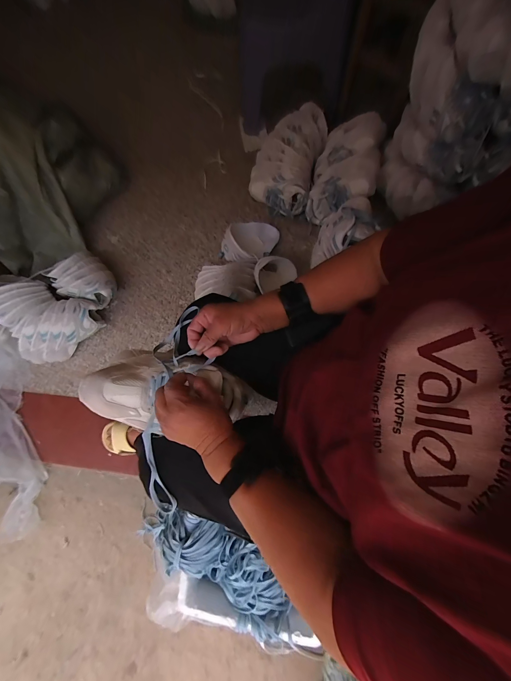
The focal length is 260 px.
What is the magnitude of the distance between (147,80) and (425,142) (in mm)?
1222

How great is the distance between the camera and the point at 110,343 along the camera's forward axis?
935mm

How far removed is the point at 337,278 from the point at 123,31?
148.6 cm

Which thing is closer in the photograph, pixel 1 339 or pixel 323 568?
pixel 323 568

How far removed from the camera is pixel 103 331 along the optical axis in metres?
0.940

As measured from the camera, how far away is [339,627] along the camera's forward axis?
215 millimetres

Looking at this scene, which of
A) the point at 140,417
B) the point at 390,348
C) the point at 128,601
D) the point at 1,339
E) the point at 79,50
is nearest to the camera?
the point at 390,348

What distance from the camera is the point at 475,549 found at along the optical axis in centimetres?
13.9

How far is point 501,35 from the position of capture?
0.495m

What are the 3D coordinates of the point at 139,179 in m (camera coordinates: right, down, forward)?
(-0.500, -0.700, 1.122)

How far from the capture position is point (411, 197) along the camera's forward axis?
799mm

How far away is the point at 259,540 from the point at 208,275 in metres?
0.695

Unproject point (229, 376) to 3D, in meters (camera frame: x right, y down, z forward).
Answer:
(-0.046, 0.061, 0.456)

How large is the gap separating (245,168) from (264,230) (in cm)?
34.4

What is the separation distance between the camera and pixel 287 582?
25.0 cm

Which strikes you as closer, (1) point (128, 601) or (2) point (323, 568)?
(2) point (323, 568)

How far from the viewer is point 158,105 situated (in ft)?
4.062

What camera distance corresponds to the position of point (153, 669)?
739mm

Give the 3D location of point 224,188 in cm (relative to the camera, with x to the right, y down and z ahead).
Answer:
(-12.5, -62.3, 106.0)

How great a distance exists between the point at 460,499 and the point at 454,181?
91.4 cm

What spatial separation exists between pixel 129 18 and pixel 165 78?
0.194 meters

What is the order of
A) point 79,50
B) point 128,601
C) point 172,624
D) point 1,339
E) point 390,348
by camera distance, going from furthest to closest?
point 79,50
point 1,339
point 128,601
point 172,624
point 390,348

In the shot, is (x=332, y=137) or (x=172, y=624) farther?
(x=332, y=137)
